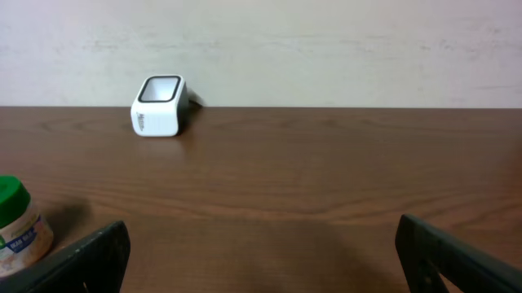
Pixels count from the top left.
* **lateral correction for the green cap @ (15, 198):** left
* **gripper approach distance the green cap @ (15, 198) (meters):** 0.133
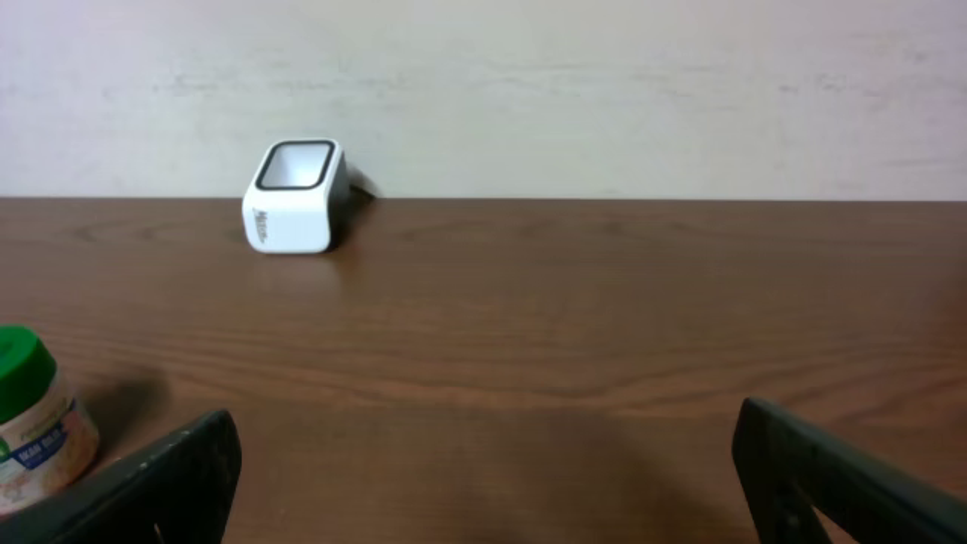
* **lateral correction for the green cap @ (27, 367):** left
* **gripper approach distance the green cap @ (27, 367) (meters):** 0.133
